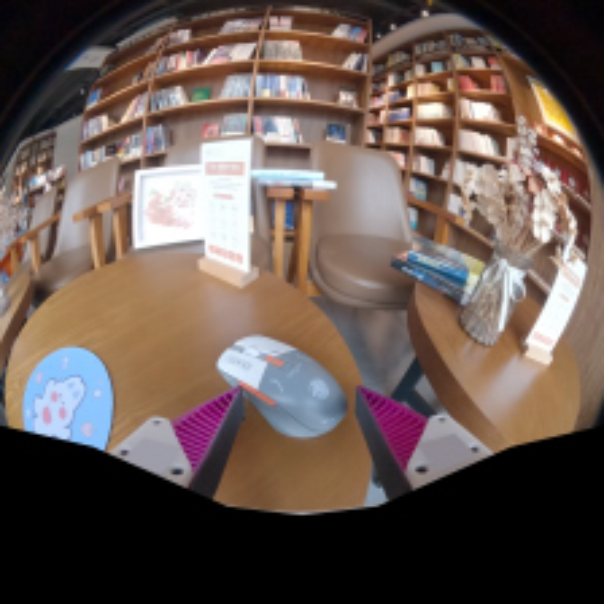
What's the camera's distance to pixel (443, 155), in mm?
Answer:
Somewhere near 1889 mm.
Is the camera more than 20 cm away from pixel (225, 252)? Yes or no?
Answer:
Yes
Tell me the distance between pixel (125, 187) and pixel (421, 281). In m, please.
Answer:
My estimate is 2.379 m.
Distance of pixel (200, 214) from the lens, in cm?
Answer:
Pixel (200, 214) sits about 72.7 cm away.
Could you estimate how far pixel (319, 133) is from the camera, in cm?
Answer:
Around 161.6 cm.
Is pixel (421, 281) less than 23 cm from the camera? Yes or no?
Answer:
No
